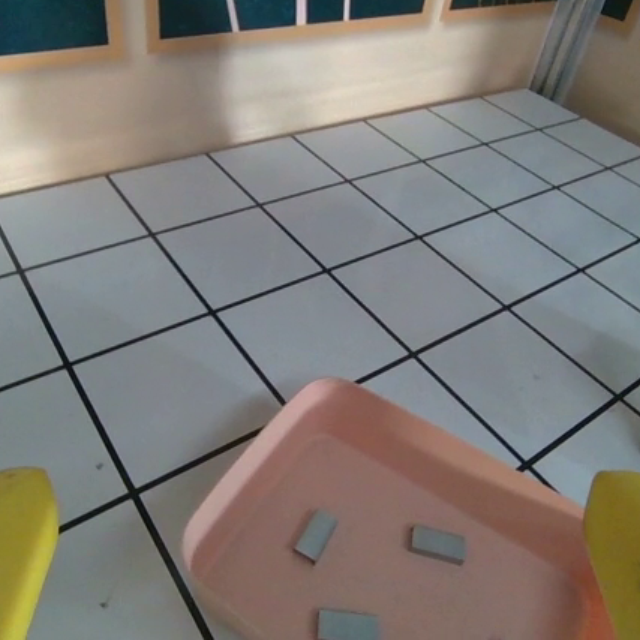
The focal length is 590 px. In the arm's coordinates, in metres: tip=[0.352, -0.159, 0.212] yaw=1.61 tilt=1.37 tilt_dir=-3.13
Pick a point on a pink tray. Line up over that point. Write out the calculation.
Pink tray: pixel (255, 468)
Where the gripper would land: below the picture
Gap right in the picture ~ -0.009 m
Gap up in the picture ~ 0.123 m
Picture right, in the arm's axes = (cos(yaw), sin(yaw)) = (cos(1.61), sin(1.61)) = (-0.039, 0.999)
Picture up, in the arm's axes = (-sin(yaw), cos(yaw)) = (-0.999, -0.039)
Move = gap right * picture right + gap up * picture up = -0.009 * (-0.039, 0.999) + 0.123 * (-0.999, -0.039) = (-0.123, -0.014) m
Goal = tip + move = (0.352, -0.159) + (-0.123, -0.014) = (0.229, -0.173) m
Length of the move = sqrt((-0.123)**2 + (-0.014)**2) = 0.124 m
Lined up already (within 0.02 m)? 0.124 >= 0.02, so no
